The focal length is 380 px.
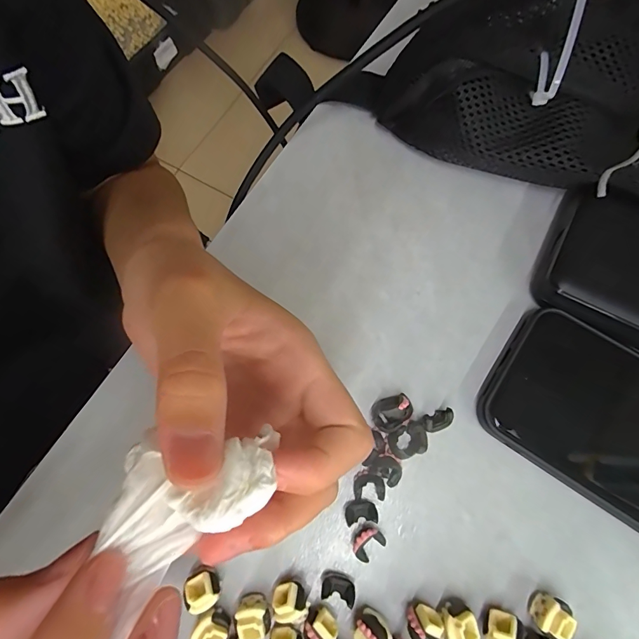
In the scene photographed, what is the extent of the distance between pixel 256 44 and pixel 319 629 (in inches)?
69.54

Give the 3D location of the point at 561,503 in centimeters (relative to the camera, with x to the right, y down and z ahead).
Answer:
(12.2, 9.3, 19.2)

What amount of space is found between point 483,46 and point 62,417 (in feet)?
1.151

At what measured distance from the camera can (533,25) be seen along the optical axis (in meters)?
0.205

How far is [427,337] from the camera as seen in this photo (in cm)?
21.5

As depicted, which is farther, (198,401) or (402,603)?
(402,603)

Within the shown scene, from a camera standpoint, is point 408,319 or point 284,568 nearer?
point 284,568

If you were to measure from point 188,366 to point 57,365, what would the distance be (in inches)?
8.37

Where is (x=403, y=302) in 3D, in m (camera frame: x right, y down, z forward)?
(0.049, -0.010, 0.220)

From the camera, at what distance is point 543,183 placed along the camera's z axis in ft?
0.737

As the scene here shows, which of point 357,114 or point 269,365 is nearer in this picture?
point 269,365

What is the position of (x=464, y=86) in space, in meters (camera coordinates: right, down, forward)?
(0.077, -0.123, 0.201)

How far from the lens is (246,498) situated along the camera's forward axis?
0.095m

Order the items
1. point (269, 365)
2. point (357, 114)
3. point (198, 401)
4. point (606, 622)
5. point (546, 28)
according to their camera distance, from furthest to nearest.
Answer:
1. point (357, 114)
2. point (546, 28)
3. point (606, 622)
4. point (269, 365)
5. point (198, 401)

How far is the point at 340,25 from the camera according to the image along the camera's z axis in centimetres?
131.6

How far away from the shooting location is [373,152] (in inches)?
9.73

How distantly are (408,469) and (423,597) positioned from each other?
57 millimetres

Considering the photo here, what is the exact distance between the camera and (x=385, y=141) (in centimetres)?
24.8

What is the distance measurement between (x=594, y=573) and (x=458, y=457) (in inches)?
3.16

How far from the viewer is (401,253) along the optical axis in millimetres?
228

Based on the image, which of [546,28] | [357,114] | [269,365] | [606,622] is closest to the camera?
[269,365]

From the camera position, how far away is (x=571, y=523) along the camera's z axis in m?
0.189
